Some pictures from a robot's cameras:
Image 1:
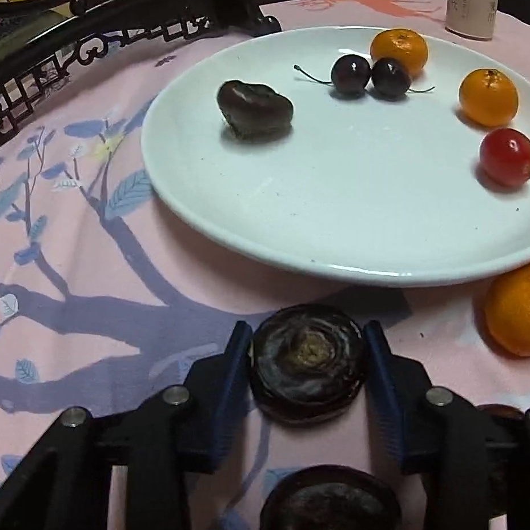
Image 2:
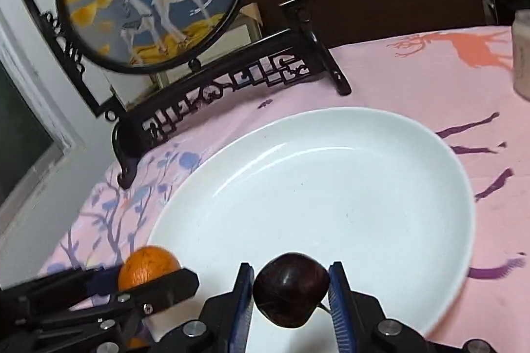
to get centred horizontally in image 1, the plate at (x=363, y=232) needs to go left.
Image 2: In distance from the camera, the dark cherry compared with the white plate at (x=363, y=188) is closer.
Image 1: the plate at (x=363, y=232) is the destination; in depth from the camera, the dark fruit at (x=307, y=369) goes farther
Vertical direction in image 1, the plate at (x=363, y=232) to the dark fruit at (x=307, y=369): down.
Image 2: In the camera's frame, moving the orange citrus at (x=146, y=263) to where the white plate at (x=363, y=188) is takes 14 centimeters to the right, 5 centimeters up and 7 centimeters forward.
